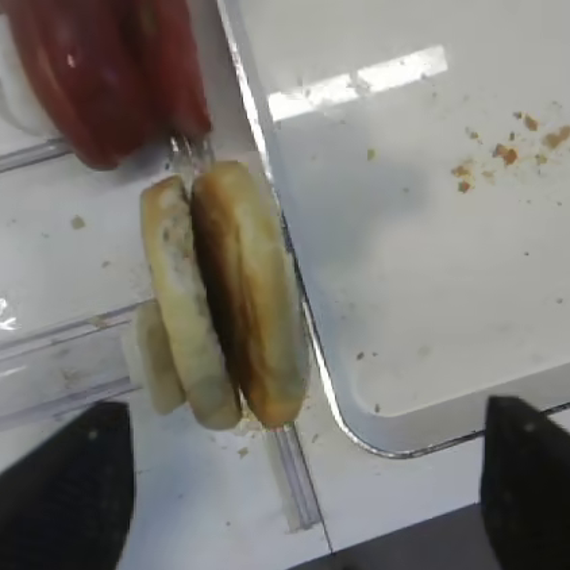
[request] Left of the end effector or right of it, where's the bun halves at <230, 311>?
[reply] For the bun halves at <230, 311>, it's left.
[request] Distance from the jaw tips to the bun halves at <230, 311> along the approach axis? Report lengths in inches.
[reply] 3.5 in.
